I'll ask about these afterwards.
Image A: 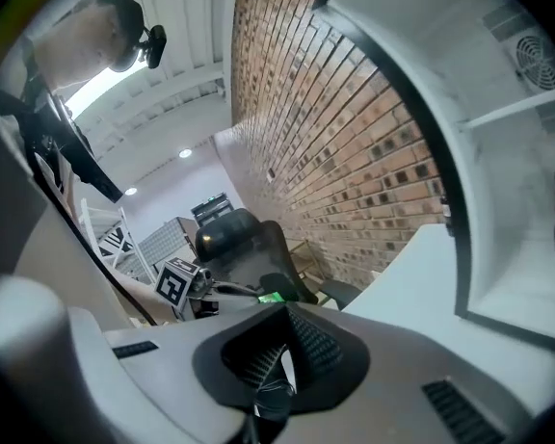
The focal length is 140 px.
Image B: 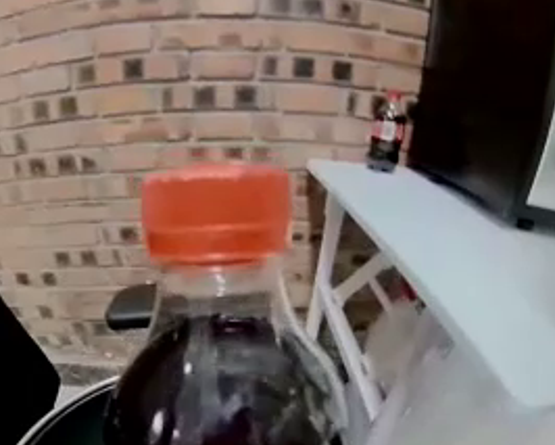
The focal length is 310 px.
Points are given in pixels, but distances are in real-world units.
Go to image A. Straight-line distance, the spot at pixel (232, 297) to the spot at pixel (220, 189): 608.9 centimeters.
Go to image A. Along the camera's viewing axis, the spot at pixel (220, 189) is 570.8 centimeters out.
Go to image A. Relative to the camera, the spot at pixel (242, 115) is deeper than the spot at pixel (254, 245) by 61.9 centimeters.
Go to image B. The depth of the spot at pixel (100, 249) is 67.2 centimeters.
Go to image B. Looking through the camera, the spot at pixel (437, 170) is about 59.5 centimeters away.
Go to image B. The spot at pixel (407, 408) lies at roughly 33.4 centimeters from the camera.
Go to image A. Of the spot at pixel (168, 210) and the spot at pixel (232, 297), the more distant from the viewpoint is the spot at pixel (168, 210).
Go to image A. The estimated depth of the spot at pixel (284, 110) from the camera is 75.3 centimeters.
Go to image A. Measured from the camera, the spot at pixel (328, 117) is 52.5 centimeters away.
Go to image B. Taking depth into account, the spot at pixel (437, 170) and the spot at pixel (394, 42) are 26.3 centimeters apart.
